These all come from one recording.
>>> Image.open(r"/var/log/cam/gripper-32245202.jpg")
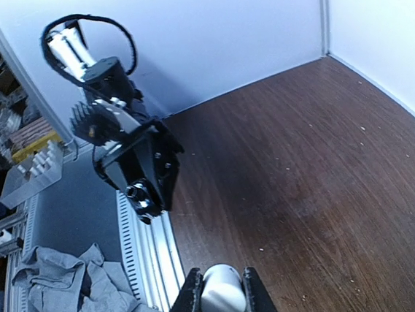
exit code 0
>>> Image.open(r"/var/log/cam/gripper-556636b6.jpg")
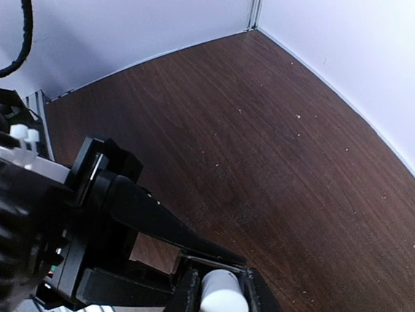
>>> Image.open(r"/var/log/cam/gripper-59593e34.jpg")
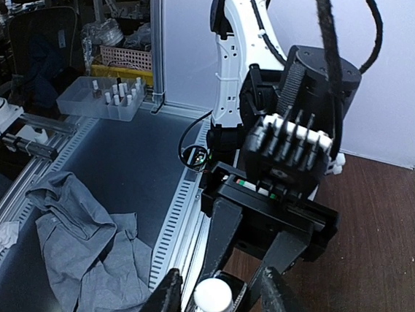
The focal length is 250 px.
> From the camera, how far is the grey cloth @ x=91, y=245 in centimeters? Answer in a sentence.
The distance from the camera to the grey cloth @ x=91, y=245 is 43.3 centimetres.
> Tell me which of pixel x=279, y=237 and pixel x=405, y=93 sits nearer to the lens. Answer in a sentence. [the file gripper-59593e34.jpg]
Depth-wise, of pixel x=279, y=237 and pixel x=405, y=93, the nearer is pixel x=279, y=237.
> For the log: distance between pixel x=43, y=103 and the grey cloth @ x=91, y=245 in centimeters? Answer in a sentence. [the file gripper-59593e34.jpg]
The grey cloth @ x=91, y=245 lies at a distance from pixel x=43, y=103 of about 89.3 centimetres.
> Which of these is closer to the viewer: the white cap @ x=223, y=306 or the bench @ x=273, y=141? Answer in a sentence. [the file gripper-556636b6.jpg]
Looking at the white cap @ x=223, y=306 and the bench @ x=273, y=141, the camera sits closer to the white cap.
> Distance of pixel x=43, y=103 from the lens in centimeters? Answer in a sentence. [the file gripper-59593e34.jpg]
The camera sees pixel x=43, y=103 at a depth of 99.2 centimetres.
